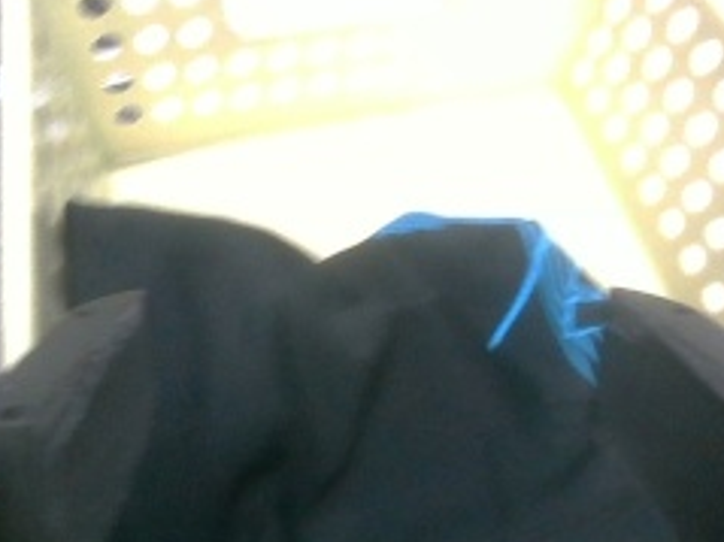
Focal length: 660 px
**Question:** Can you tell how far the dark cloth at (349, 440) is from the camera? Reply in plain English.
**Answer:** 7.7 inches, roughly.

**Question:** What's the camera depth reading for pixel (204, 510)? Reply in plain English.
**Answer:** 7.1 inches, roughly.

**Question:** Distance from camera to pixel (189, 467): does it exceed 3.2 inches? Yes or no?
**Answer:** yes

**Question:** I want to know how far pixel (713, 492) is from the dark cloth at (349, 440). Reply in plain English.
**Answer:** Looks like 5.1 inches.

